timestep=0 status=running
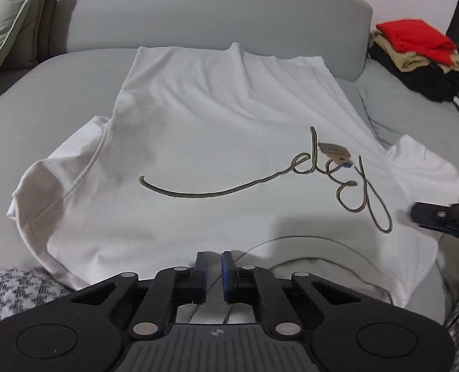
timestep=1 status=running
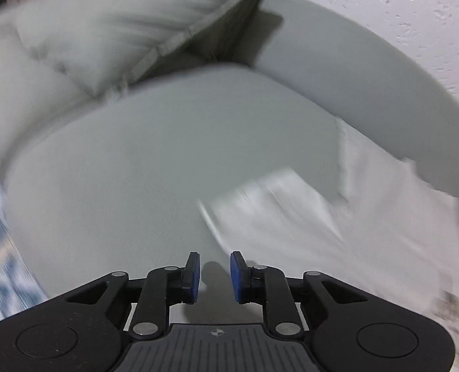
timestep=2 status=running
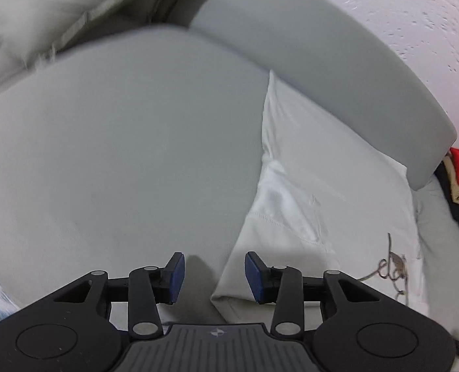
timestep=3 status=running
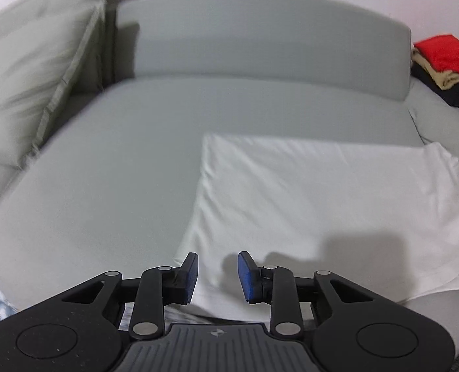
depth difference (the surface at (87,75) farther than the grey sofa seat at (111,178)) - 9.7 inches
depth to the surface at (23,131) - 14.2 inches
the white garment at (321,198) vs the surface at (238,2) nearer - the white garment at (321,198)
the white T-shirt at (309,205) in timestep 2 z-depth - 11.8 inches
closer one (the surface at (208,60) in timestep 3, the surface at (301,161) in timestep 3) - the surface at (301,161) in timestep 3
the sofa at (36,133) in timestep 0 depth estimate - 9.6 inches
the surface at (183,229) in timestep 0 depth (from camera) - 7.0 inches
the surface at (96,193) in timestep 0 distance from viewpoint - 7.1 inches
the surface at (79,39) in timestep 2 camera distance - 12.3 inches
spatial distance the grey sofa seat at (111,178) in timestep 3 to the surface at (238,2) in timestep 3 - 20.7 inches
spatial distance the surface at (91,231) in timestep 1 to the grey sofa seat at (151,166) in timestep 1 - 3.8 inches
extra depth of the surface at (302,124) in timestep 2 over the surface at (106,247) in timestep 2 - 10.0 inches
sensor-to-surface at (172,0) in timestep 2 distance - 19.1 inches
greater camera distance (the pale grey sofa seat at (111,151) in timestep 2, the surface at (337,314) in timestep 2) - the pale grey sofa seat at (111,151) in timestep 2
